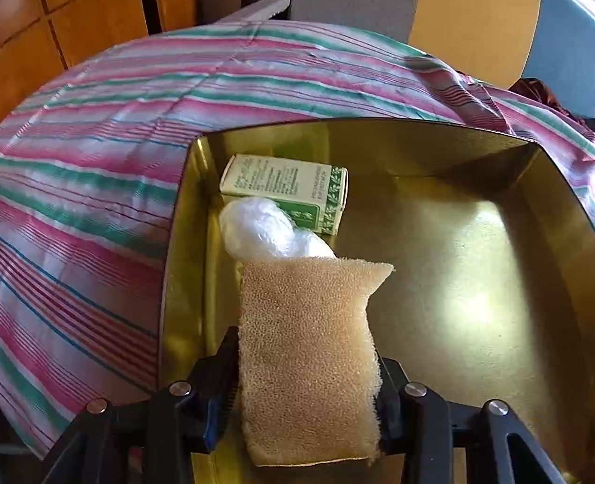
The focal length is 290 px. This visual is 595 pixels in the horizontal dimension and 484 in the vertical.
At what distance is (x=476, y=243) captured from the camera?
0.593ft

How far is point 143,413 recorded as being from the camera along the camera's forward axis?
2.53 inches

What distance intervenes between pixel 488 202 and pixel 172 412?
25.0cm

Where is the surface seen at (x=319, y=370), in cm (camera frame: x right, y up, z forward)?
(0.7, -3.8, 7.9)

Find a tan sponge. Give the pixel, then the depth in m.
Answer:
[308,300], 0.093 m

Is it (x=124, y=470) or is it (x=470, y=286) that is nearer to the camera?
(x=124, y=470)

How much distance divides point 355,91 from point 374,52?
5.40 inches

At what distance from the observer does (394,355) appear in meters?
0.142

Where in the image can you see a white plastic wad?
(261,229)

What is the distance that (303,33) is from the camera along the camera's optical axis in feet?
1.122

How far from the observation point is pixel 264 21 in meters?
0.350

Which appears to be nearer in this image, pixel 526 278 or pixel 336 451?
pixel 336 451

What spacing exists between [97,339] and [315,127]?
187mm

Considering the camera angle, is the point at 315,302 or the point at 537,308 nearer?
the point at 315,302

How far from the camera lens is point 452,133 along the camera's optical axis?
6.85 inches

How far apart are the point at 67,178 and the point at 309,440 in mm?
298

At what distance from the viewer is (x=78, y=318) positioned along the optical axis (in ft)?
0.476

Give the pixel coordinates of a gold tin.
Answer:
[562, 211]

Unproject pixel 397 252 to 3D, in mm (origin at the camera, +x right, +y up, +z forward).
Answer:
(63, -6, 175)

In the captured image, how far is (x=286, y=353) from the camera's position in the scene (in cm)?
8.3
